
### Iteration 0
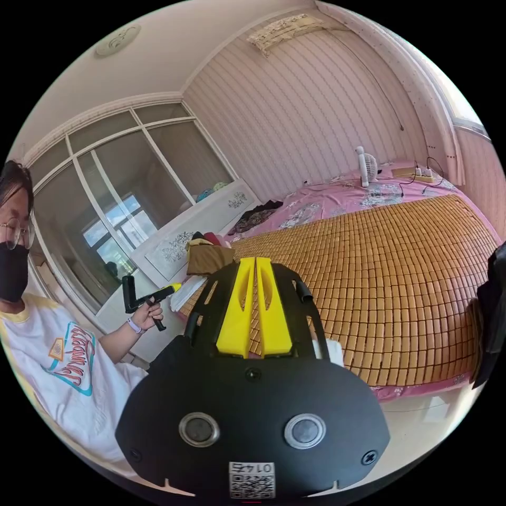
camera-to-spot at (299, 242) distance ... 79.7 centimetres
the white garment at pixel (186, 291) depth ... 103.3 centimetres

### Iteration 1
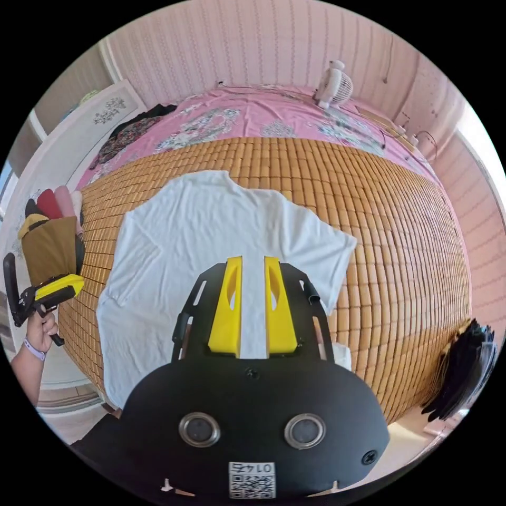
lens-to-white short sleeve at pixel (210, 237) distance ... 26.6 centimetres
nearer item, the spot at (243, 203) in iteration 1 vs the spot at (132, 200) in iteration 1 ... the spot at (243, 203) in iteration 1
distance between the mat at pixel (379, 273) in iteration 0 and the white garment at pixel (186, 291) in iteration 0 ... 114.8 centimetres
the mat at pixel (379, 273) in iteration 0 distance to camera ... 37.3 centimetres
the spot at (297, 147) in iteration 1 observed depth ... 33.3 centimetres
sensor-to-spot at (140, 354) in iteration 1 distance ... 19.7 centimetres
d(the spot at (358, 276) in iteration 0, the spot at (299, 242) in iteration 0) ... 41.8 centimetres
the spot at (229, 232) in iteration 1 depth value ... 26.5 centimetres
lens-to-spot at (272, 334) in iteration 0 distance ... 6.3 centimetres
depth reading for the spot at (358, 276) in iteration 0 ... 42.0 centimetres
